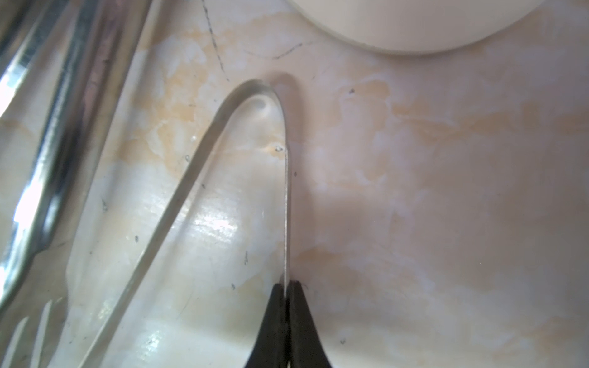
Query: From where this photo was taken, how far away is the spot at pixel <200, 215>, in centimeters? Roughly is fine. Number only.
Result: 9
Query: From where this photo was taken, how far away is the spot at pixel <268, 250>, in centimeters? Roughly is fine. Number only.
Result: 10
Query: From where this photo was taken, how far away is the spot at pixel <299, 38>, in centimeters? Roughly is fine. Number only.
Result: 8
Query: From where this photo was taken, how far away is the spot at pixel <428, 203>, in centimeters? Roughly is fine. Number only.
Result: 9
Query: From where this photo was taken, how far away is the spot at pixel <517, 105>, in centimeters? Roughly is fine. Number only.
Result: 9
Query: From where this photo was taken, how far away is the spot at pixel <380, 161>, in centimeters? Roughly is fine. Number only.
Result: 9
